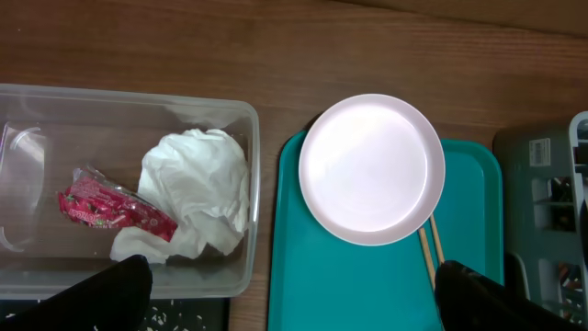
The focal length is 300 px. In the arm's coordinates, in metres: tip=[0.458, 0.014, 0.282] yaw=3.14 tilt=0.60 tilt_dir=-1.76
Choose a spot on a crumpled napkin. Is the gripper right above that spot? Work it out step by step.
Crumpled napkin: at (197, 198)
Going straight down, the gripper lands at: (264, 223)
Gap right in the image ≈ -0.079 m
Gap up in the image ≈ 0.031 m
Image right, in the arm's axes = (cos(yaw), sin(yaw)) = (cos(3.14), sin(3.14)) = (-1.000, 0.002)
Image up, in the arm's axes = (-sin(yaw), cos(yaw)) = (-0.002, -1.000)
Move = gap right × image right + gap up × image up = -0.079 × (-1.000, 0.002) + 0.031 × (-0.002, -1.000) = (0.079, -0.031) m
New position = tip + move = (0.458, 0.014) + (0.079, -0.031) = (0.537, -0.017) m
Length of the move = √(0.079² + (-0.031)²) = 0.085 m
Lined up (within 0.02 m)? 0.085 ≥ 0.02, so no
